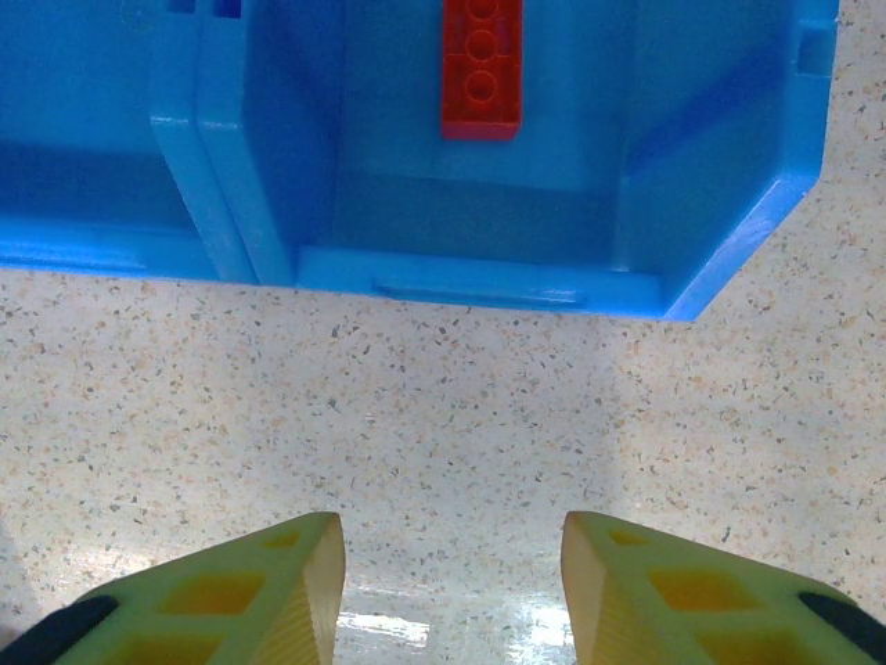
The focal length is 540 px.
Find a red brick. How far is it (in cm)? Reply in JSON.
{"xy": [482, 69], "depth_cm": 21.3}
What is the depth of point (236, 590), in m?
0.070
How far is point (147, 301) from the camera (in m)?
0.239
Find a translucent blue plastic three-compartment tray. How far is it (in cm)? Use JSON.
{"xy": [471, 270], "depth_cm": 18.6}
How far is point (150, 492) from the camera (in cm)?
24.3
